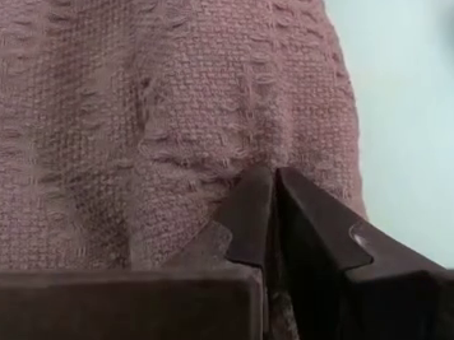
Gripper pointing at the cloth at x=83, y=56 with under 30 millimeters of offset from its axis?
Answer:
No.
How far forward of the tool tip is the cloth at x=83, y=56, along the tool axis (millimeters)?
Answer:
About 43 millimeters.
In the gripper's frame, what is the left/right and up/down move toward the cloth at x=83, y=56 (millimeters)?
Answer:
Left 62 millimeters, up 26 millimeters.
